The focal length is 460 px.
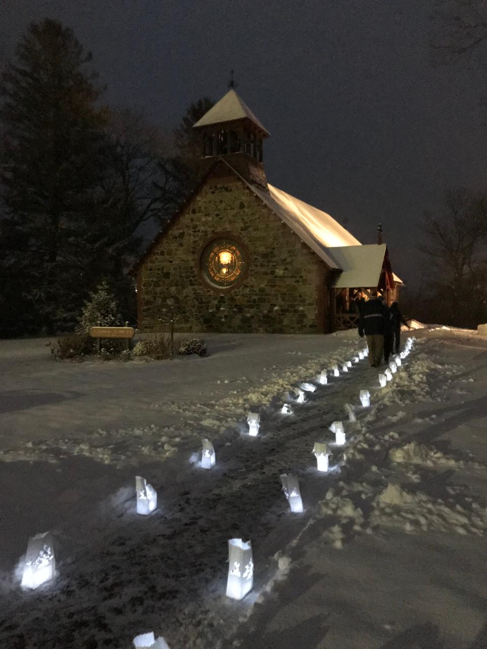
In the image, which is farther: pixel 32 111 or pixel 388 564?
pixel 32 111

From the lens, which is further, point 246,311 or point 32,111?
point 32,111

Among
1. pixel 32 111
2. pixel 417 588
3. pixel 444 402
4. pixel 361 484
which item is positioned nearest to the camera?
pixel 417 588

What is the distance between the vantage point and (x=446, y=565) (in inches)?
108

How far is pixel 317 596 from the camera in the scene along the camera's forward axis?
2514mm

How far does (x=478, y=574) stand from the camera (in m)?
2.65

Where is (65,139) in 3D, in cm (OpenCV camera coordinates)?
(-1009, -1052, 2630)

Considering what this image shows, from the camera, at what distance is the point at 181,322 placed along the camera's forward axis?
21844 mm

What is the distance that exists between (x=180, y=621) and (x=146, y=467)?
2198 mm

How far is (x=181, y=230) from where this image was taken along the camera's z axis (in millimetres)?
21859

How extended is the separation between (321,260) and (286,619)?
17742mm

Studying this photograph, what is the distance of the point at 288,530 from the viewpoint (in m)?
3.40

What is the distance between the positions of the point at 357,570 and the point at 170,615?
43.5 inches

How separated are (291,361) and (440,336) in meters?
9.77

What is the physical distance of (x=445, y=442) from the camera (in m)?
5.02

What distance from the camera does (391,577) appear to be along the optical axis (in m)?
2.66

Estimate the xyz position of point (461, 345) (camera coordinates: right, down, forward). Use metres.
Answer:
(7.20, 0.68, 15.32)

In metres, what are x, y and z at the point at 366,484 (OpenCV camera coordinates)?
(1.04, 1.36, 3.95)

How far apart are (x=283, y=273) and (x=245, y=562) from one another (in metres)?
17.9

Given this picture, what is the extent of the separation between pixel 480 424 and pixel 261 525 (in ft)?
11.5

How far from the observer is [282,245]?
20062mm

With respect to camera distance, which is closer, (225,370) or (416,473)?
(416,473)

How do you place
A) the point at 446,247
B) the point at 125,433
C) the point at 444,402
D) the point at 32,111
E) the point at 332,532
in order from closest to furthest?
the point at 332,532 → the point at 125,433 → the point at 444,402 → the point at 32,111 → the point at 446,247
